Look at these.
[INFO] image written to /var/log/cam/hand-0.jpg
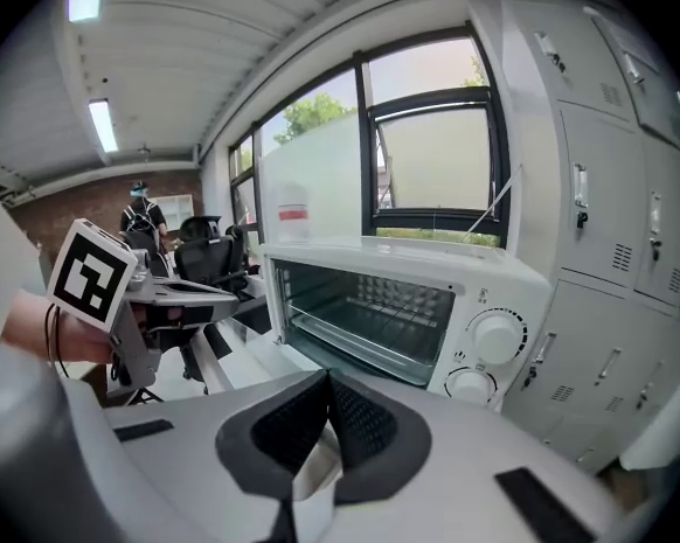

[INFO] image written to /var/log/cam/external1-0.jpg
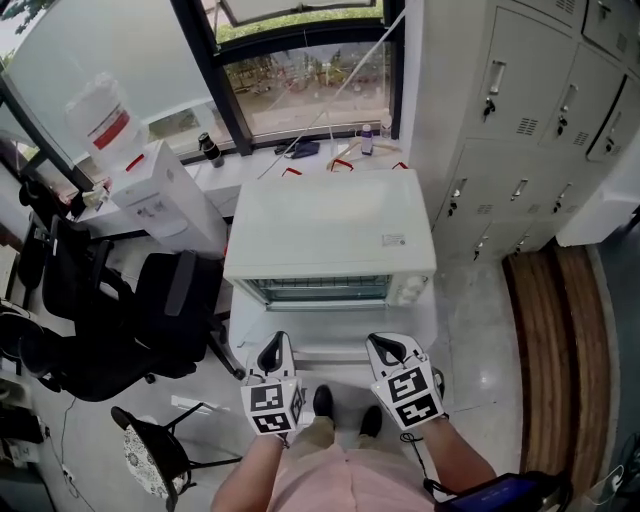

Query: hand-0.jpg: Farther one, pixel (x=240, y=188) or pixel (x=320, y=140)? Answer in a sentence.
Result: Between pixel (x=240, y=188) and pixel (x=320, y=140), the more distant from the lens is pixel (x=240, y=188).
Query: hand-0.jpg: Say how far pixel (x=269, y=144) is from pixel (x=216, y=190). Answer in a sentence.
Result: Going straight from pixel (x=269, y=144) to pixel (x=216, y=190) covers 131 cm.
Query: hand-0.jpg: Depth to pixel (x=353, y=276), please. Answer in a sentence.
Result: The depth at pixel (x=353, y=276) is 53 cm.
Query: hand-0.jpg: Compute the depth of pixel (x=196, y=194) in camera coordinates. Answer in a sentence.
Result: Along the camera's viewing axis, pixel (x=196, y=194) is 284 cm out.
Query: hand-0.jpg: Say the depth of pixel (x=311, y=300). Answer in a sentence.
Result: As far as I can tell, pixel (x=311, y=300) is 44 cm from the camera.
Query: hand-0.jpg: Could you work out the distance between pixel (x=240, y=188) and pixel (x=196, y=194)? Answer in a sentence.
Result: Measured point to point, pixel (x=240, y=188) and pixel (x=196, y=194) are 135 cm apart.
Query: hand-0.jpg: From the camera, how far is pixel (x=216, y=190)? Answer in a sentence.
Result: Pixel (x=216, y=190) is at a depth of 246 cm.
